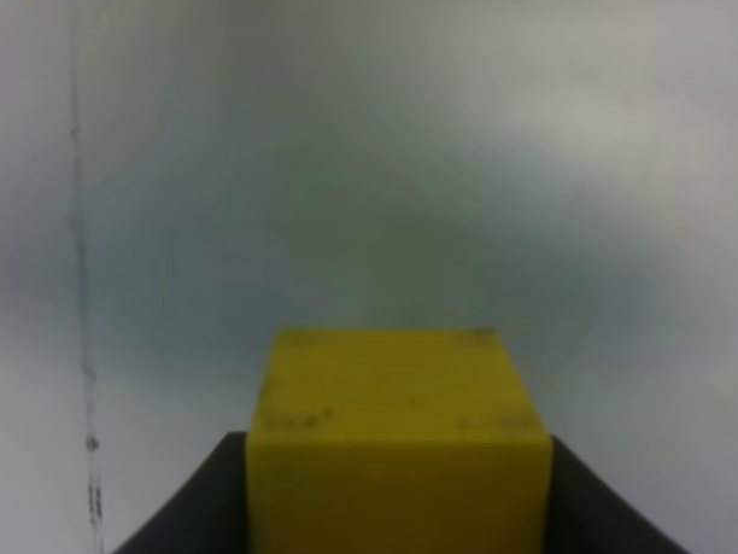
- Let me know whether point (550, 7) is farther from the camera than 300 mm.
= no
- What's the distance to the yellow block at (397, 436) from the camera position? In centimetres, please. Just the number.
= 9.7
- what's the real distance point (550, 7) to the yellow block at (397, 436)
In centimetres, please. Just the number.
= 8.8
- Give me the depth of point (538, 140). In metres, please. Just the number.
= 0.147
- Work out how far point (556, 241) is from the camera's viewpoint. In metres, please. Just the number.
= 0.154
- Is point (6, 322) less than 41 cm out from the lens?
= yes
